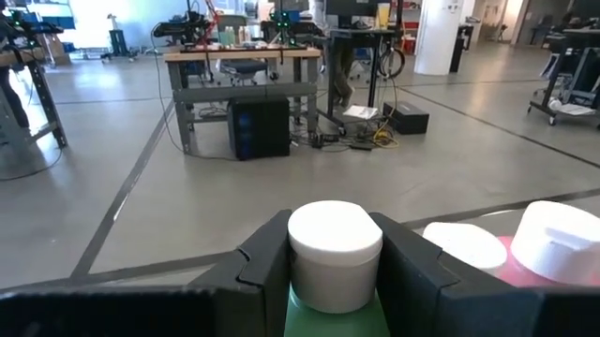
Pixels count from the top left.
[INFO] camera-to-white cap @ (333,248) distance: 0.08m.
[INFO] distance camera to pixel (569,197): 2.00m.
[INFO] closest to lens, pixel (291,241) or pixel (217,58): Pixel (291,241).
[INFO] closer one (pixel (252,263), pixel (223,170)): Pixel (252,263).
